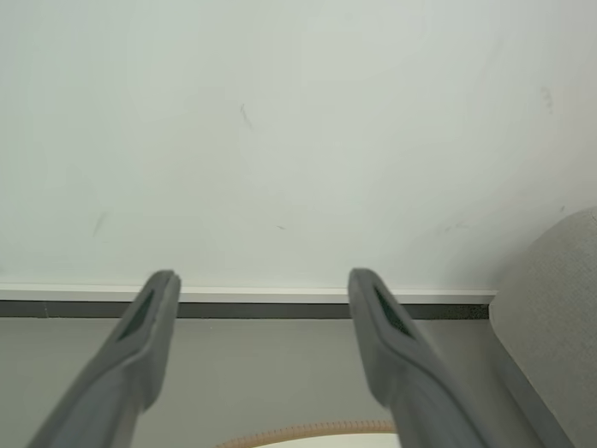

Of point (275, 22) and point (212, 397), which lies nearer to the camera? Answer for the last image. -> Point (275, 22)
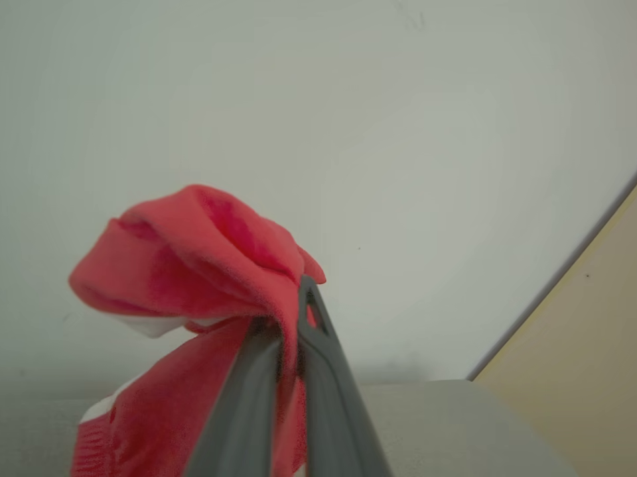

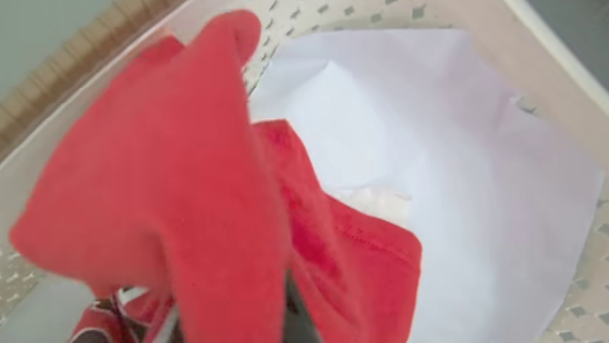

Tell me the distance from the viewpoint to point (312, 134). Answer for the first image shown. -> About 0.606 metres
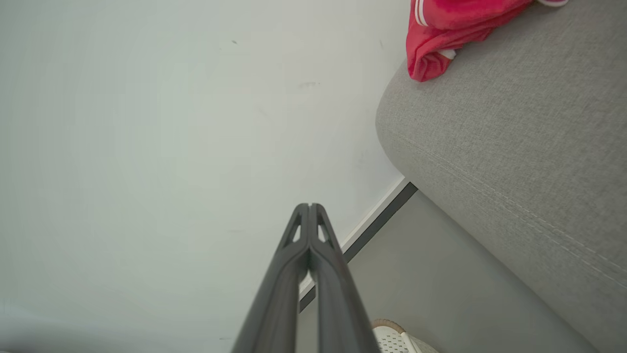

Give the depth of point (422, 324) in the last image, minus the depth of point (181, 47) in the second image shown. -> 0.235 metres
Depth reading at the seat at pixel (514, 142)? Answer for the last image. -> About 0.182 metres
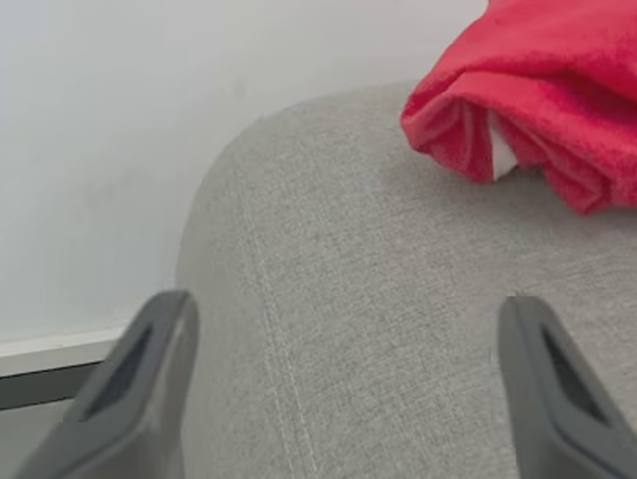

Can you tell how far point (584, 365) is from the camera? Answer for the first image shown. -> About 0.530 metres
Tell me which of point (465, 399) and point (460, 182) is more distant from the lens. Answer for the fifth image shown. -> Point (460, 182)
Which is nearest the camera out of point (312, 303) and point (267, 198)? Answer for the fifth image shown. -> Point (312, 303)
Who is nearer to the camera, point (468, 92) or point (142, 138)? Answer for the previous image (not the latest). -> Point (468, 92)
